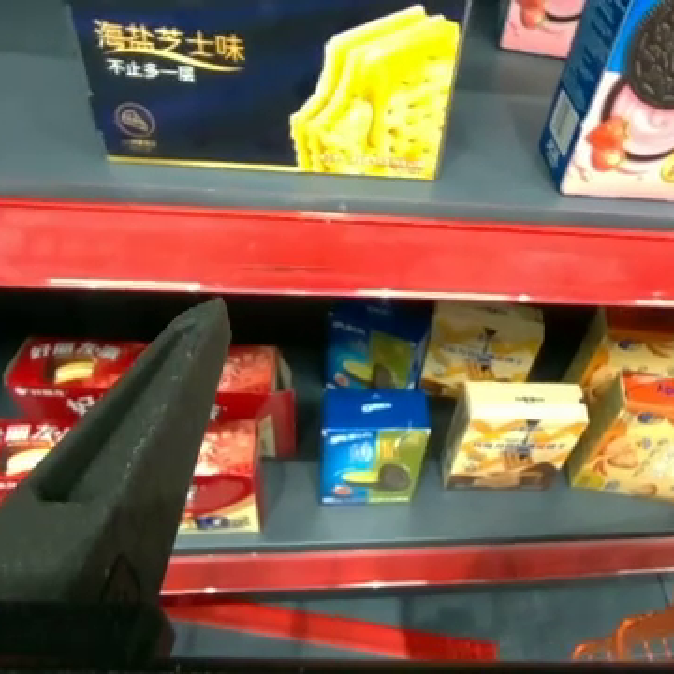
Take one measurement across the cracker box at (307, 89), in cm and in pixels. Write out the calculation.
Physical size ~ 14.6 cm
Edges: (90, 89), (452, 89)
Apparent size = 452 - 90 = 362 px
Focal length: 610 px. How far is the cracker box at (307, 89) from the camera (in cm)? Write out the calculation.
Distance from the camera = focal length * physical size / apparent size = 610 * 14.6 / 362 = 24.6 cm
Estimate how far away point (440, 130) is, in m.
0.272
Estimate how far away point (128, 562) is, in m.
0.080
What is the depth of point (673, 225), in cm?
30.7
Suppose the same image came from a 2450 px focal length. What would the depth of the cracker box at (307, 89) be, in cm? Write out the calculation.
Distance from the camera = focal length * physical size / apparent size = 2450 * 14.6 / 362 = 98.8 cm
